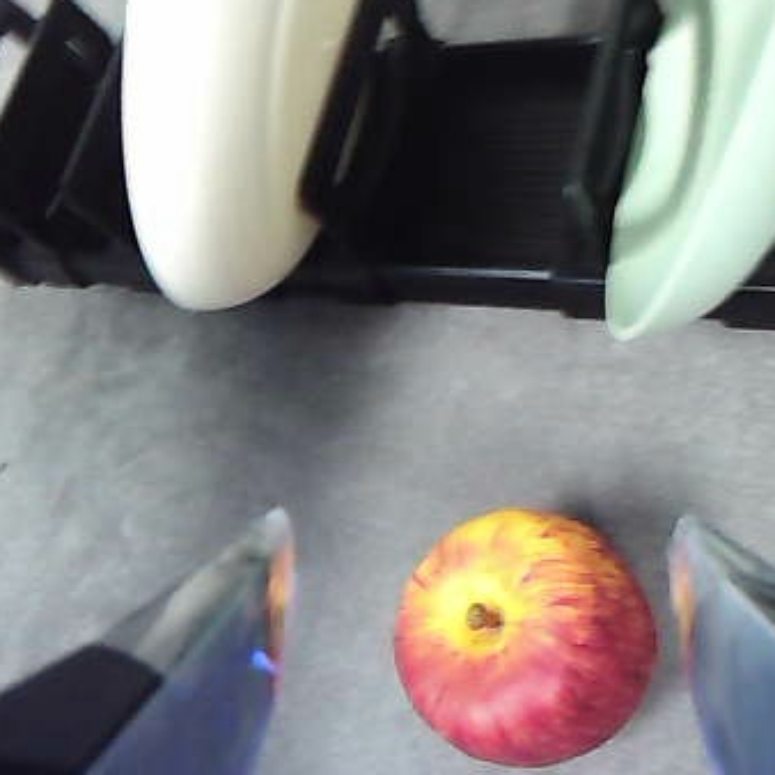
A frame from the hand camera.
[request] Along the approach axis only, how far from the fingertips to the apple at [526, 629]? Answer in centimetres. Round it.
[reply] 12 cm
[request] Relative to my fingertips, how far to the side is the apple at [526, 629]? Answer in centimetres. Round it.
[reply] right 1 cm
